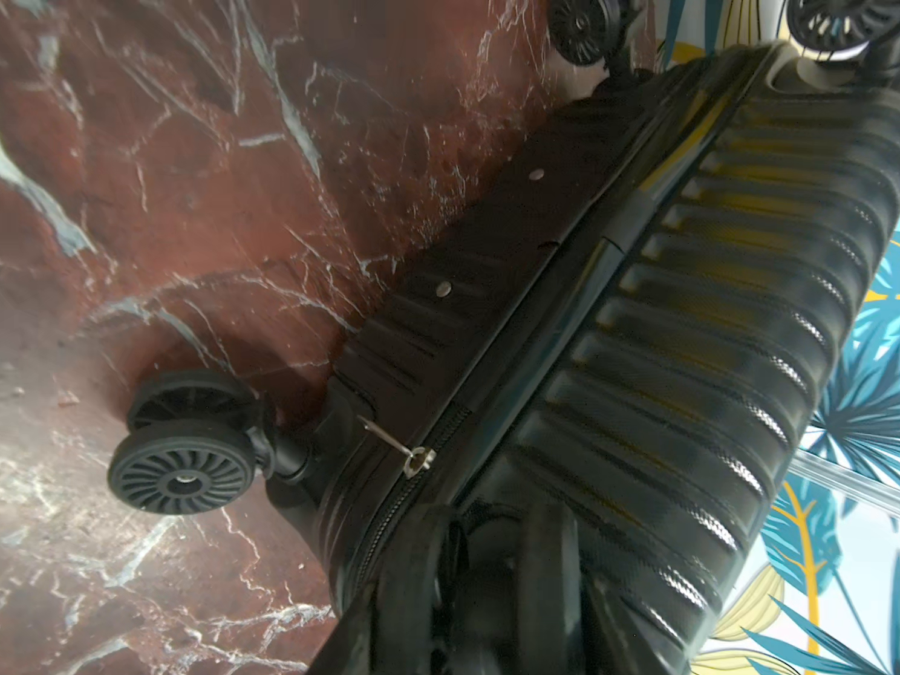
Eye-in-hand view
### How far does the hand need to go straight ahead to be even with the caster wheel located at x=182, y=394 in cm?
9.7 centimetres or so.

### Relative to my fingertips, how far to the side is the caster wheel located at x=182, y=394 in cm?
13.7 centimetres to the left.

